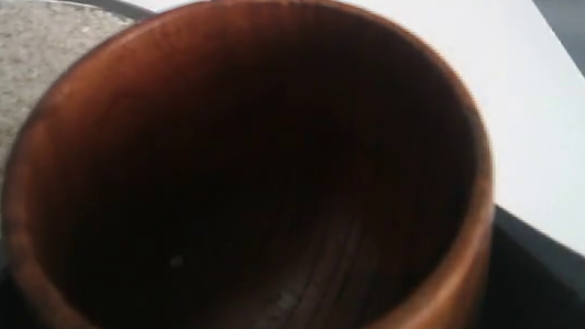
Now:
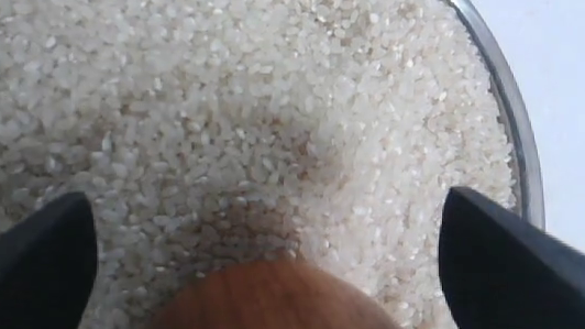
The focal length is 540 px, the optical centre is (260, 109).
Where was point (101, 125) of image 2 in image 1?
out of view
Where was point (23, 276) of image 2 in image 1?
on the gripper
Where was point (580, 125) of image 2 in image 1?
hidden
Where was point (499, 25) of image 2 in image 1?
hidden
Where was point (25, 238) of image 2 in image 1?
on the gripper
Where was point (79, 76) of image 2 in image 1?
out of view
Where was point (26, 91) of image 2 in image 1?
out of view
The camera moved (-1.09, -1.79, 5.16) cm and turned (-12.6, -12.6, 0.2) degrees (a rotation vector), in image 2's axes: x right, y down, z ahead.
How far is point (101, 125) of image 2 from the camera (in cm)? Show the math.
Same point in image 1: out of view, so can't triangulate
Depth ≈ 15.2 cm
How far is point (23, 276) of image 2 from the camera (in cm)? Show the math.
Same point in image 1: it moves with the camera, so can't triangulate
Depth ≈ 8.6 cm
